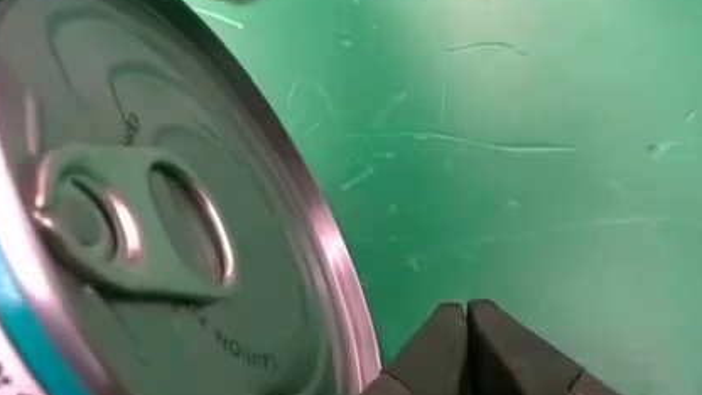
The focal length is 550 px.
The estimated depth of the spot at <630, 102> from the camera is 11.1 cm.
The vector from the spot at <421, 95> to the spot at <238, 54> has a length of 5.8 cm.
The distance between the lens and the spot at <238, 54> is 16.0 cm.
Between the spot at <576, 152> and the spot at <421, 95>, the greater distance from the camera belongs to the spot at <421, 95>.
As the crow flies, the spot at <358, 216> to the spot at <556, 64> is 5.7 cm.
In camera coordinates, the spot at <556, 64> has a depth of 12.2 cm.
